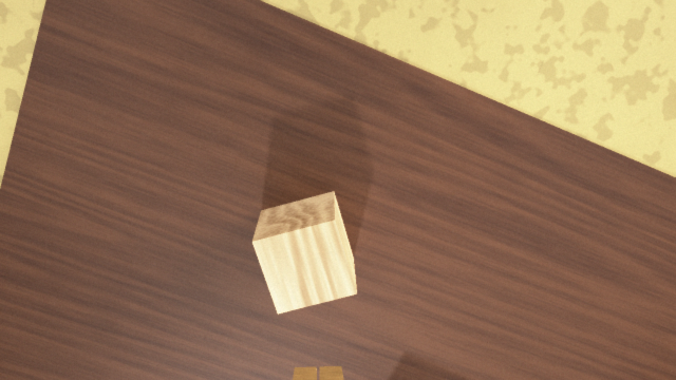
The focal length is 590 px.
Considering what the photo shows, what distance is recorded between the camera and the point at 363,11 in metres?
0.241

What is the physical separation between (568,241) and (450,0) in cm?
12.4

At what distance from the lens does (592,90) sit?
0.253 m

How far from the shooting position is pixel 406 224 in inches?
10.68

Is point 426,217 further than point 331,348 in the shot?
No

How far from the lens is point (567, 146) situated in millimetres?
261

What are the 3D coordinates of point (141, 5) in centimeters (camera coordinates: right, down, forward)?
(-8.0, -7.5, 23.8)

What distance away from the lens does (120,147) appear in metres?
0.257

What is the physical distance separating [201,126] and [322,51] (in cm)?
6.2

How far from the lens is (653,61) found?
250 mm

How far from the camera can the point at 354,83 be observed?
25.0cm

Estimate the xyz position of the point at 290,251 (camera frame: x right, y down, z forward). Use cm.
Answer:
(-1.9, 2.5, 23.7)

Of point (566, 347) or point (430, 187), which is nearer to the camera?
point (430, 187)

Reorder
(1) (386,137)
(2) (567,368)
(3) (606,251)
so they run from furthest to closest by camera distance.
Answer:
(2) (567,368), (3) (606,251), (1) (386,137)

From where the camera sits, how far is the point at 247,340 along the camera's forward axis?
0.290 meters

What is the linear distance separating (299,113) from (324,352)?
121 mm

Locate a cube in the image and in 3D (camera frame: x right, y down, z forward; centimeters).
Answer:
[304,252], at (-1.3, 2.5, 23.7)

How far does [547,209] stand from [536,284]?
0.039 meters
